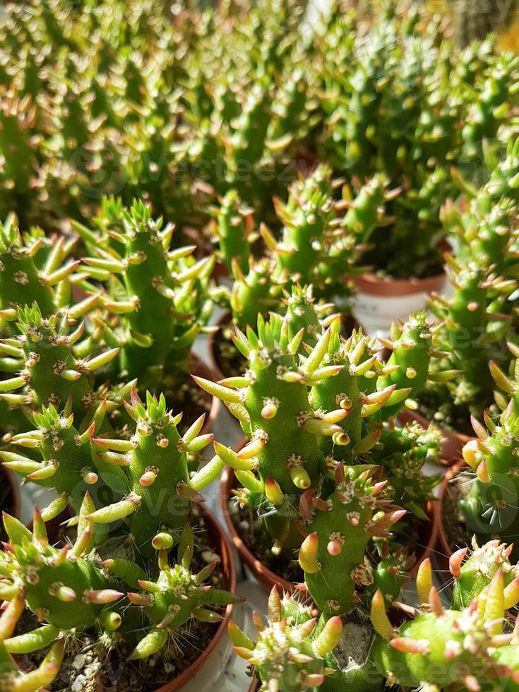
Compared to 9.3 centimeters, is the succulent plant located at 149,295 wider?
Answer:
Nope.
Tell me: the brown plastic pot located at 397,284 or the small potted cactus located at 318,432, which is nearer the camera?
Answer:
The small potted cactus.
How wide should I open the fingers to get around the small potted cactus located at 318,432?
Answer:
8 centimeters.
